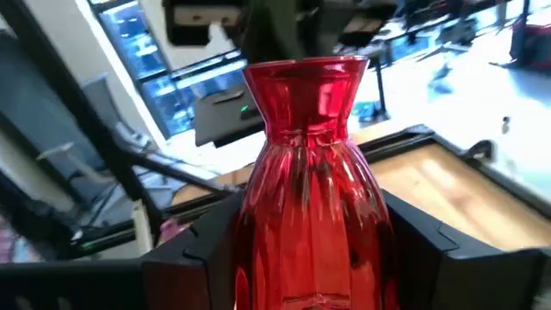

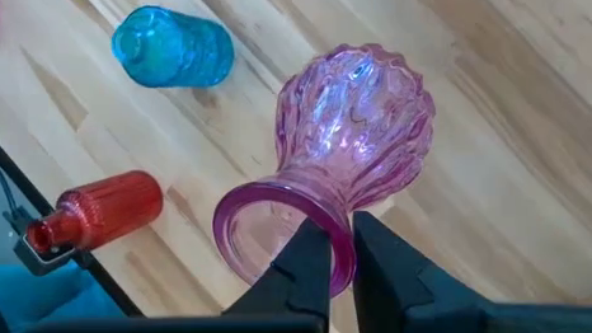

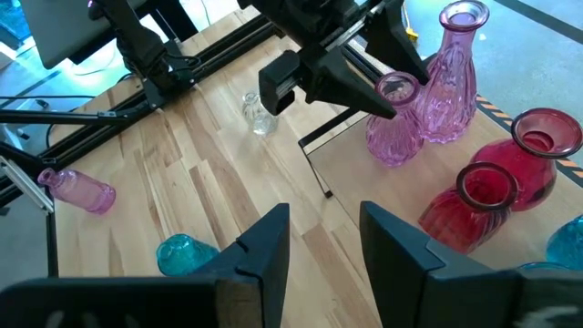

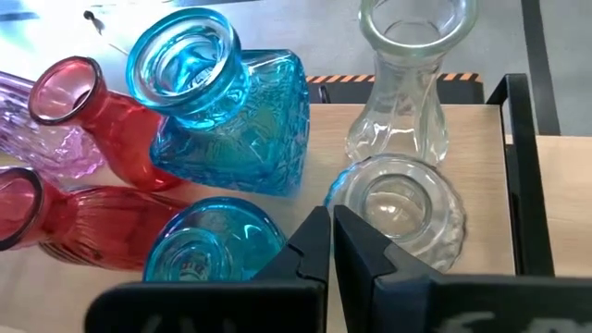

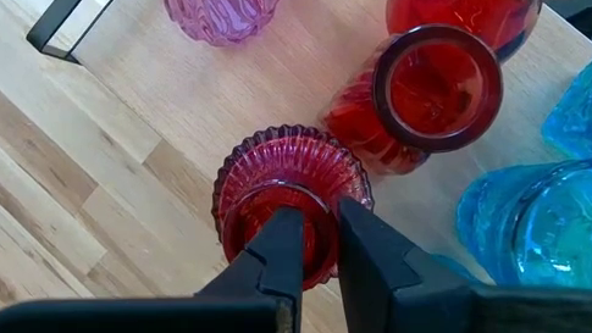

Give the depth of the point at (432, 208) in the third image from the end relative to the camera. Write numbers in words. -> Twenty-seven centimetres
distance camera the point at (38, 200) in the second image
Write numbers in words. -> Fifty-one centimetres
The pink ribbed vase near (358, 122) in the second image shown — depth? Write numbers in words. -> Thirteen centimetres
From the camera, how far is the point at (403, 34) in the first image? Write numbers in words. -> Two hundred nine centimetres
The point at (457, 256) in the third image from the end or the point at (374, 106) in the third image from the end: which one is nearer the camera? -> The point at (457, 256) in the third image from the end
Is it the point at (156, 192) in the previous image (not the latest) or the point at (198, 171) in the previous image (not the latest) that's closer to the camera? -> The point at (198, 171) in the previous image (not the latest)
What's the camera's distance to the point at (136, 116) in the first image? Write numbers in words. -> Three hundred thirty-five centimetres
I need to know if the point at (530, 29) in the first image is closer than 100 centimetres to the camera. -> Nope
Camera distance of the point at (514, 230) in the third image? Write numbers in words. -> Twenty-eight centimetres
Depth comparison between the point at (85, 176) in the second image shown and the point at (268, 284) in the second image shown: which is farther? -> The point at (85, 176) in the second image shown
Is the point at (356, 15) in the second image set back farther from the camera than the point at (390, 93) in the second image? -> Yep
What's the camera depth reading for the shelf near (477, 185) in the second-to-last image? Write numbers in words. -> Nineteen centimetres
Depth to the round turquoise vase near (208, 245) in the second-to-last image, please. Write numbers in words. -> Twelve centimetres
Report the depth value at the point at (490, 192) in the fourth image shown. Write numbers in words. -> Nineteen centimetres
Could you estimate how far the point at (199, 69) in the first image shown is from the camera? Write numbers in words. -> Three hundred forty-one centimetres
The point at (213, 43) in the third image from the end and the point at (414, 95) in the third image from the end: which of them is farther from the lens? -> The point at (213, 43) in the third image from the end
